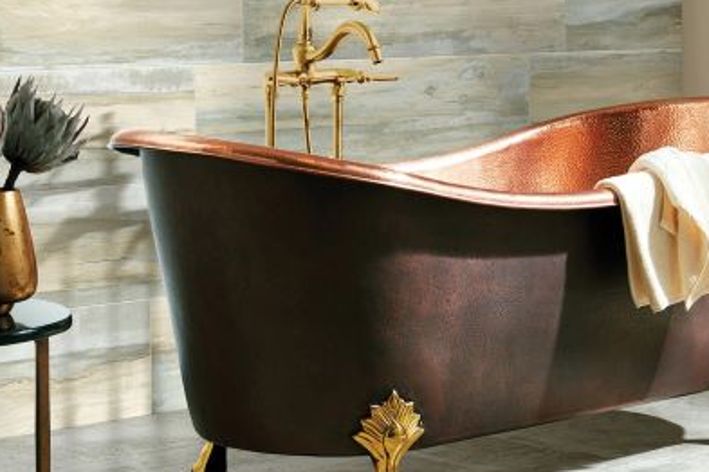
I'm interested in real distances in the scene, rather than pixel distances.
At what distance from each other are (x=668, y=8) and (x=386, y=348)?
11.1 feet

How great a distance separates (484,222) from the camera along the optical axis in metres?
5.49

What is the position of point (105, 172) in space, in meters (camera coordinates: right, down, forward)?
(-0.61, -0.16, 6.79)

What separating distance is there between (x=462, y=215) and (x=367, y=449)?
0.50m

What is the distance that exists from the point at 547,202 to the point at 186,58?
1647 millimetres

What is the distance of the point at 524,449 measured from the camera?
6.36m

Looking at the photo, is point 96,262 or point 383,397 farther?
point 96,262

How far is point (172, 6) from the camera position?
272 inches

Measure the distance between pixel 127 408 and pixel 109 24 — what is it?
0.97m

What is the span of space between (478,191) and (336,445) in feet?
1.89

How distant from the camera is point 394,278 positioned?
5376 millimetres

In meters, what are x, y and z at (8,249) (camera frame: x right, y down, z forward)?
(-0.48, 0.02, 3.80)

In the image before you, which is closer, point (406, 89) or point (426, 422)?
point (426, 422)

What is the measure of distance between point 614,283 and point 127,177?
150 cm

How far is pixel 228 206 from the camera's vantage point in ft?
17.5

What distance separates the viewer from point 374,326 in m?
5.39

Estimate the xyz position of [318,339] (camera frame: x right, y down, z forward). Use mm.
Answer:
(-70, 202, 5371)

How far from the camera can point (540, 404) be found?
5817 millimetres

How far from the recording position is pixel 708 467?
6092mm

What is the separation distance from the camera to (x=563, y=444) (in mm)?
6437

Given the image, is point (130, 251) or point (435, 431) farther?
point (130, 251)
